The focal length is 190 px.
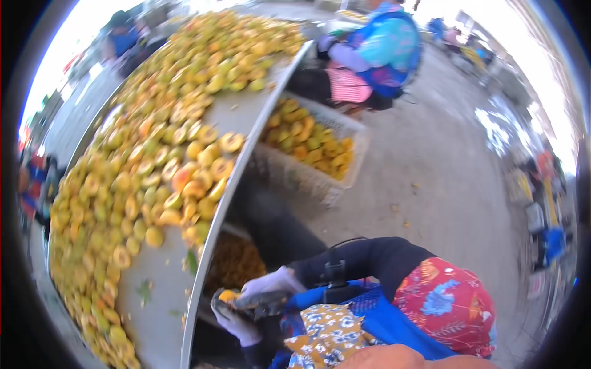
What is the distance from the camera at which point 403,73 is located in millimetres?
691

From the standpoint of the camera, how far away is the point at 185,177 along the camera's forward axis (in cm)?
44.3

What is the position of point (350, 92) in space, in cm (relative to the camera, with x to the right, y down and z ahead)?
(21.0, -40.9, 76.5)

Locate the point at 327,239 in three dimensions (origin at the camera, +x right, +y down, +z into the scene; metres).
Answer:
(0.110, 0.264, 0.844)

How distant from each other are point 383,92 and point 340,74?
0.247m

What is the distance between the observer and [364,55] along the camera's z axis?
2.024 ft

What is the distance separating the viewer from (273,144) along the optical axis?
2.606 feet

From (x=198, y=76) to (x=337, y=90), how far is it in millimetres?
620

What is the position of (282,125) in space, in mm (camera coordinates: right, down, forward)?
(-97, -259, 818)

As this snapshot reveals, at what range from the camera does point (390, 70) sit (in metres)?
0.667

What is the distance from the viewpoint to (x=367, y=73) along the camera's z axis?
0.704 metres

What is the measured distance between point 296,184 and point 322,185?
0.118 meters

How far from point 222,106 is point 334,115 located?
557mm

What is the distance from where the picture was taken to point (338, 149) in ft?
3.027

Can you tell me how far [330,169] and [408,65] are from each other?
0.637 metres

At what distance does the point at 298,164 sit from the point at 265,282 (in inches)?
20.16

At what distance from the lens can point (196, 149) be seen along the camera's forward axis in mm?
511

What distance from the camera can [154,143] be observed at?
0.474 m
